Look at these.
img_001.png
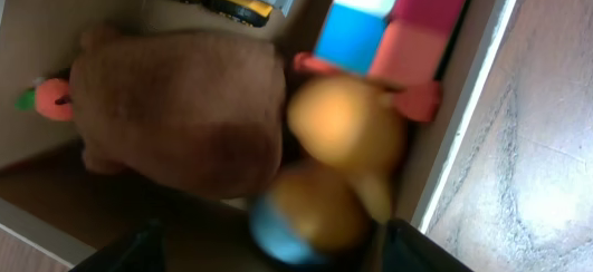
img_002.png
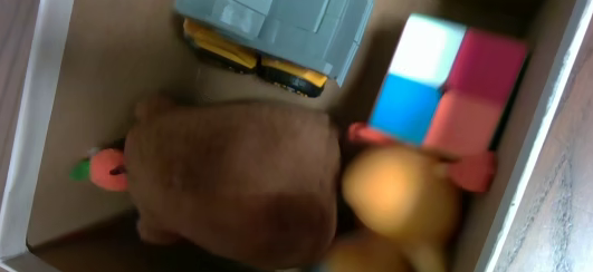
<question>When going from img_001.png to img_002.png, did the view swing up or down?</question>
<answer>up</answer>
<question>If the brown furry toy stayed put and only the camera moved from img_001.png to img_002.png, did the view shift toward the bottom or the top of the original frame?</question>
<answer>the top</answer>
